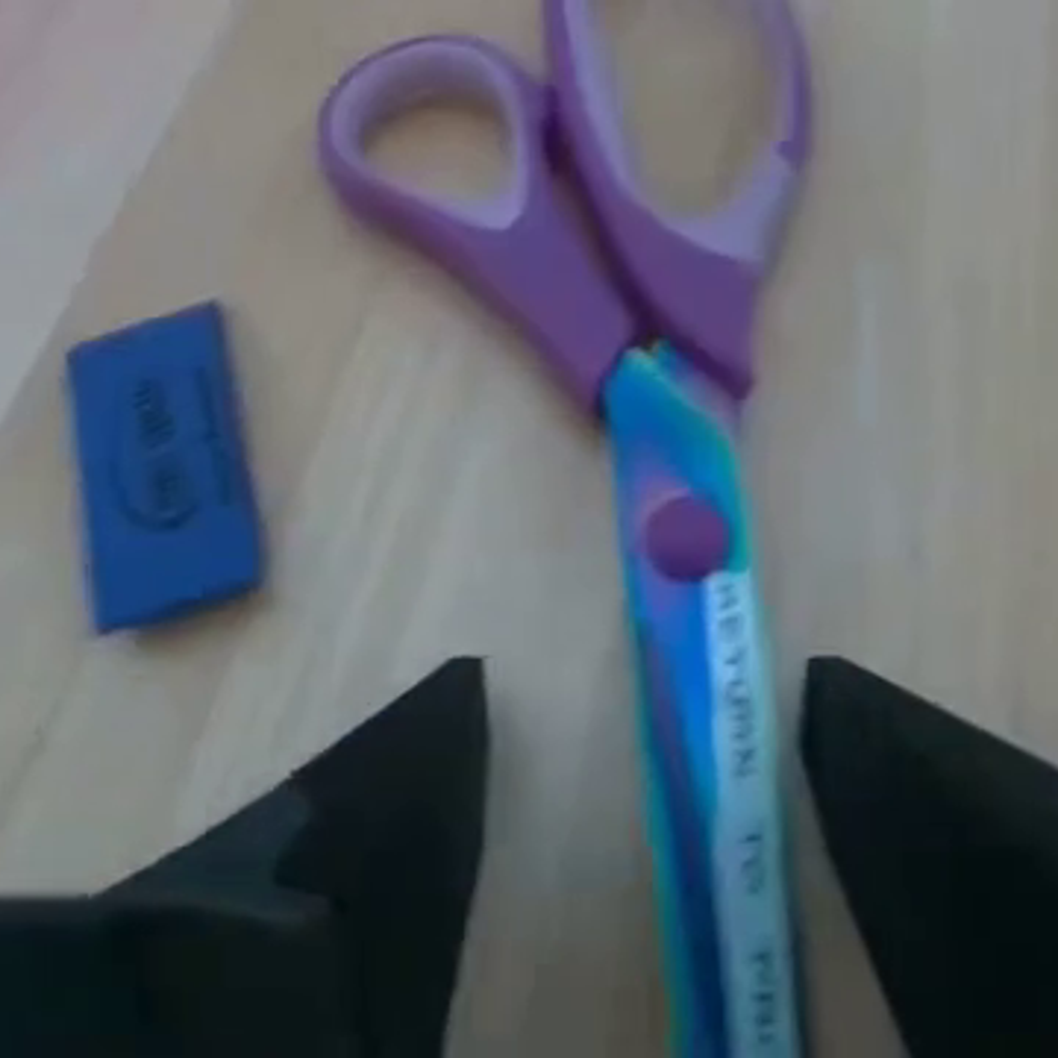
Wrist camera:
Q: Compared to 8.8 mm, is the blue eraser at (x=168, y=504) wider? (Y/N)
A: Y.
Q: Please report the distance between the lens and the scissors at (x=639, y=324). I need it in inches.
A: Approx. 5.0 in.
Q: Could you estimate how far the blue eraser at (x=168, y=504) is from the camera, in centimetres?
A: Approx. 12.1 cm.
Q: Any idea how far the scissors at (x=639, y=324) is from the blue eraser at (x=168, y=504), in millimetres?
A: Approx. 65 mm.
